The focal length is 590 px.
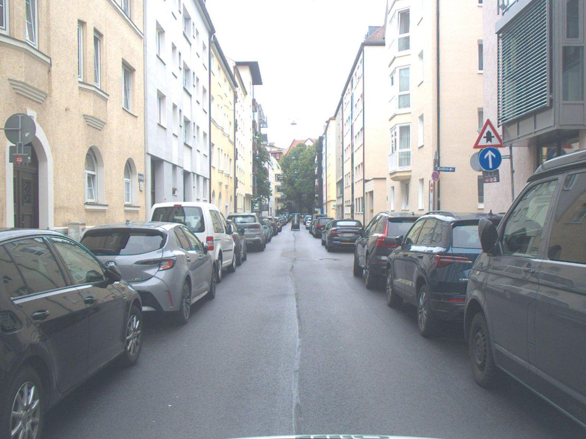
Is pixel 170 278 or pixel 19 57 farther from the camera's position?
pixel 19 57

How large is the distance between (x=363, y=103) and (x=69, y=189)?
38.2m

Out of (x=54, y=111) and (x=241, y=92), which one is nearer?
(x=54, y=111)

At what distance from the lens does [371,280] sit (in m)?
12.7

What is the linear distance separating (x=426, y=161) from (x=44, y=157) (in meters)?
16.9

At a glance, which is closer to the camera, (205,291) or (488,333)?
(488,333)

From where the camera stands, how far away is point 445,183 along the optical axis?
2499 cm

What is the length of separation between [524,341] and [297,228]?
2674 inches

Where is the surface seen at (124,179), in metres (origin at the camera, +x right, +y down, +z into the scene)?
(-5.76, -1.30, 20.41)

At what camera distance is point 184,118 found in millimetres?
30781

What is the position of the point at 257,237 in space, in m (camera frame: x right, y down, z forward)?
(-1.60, 0.80, 26.93)

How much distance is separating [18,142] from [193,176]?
2245 cm

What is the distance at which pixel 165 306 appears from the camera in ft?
26.4

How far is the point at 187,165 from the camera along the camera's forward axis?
105 feet

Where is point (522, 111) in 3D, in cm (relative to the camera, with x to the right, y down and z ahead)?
(583, -261, 1484)

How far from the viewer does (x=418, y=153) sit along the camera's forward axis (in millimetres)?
27715

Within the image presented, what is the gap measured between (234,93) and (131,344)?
5365 centimetres

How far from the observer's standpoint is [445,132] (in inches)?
981

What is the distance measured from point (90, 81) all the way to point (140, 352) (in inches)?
483

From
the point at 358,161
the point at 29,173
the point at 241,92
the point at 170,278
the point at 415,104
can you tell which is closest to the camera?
the point at 170,278

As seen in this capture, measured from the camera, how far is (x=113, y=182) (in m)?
19.2

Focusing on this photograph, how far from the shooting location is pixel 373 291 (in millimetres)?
12339

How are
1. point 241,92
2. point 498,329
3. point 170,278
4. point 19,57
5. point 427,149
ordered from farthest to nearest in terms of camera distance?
1. point 241,92
2. point 427,149
3. point 19,57
4. point 170,278
5. point 498,329
